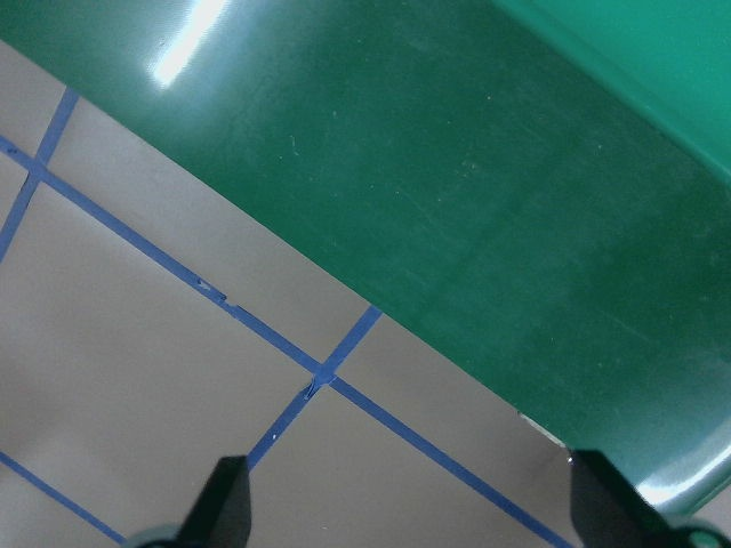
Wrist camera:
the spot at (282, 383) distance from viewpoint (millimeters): 392
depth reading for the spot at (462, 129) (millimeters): 255
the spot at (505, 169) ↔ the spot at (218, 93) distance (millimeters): 149
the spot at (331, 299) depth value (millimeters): 367
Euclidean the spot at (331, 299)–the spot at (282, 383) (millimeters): 77
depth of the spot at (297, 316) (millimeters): 374
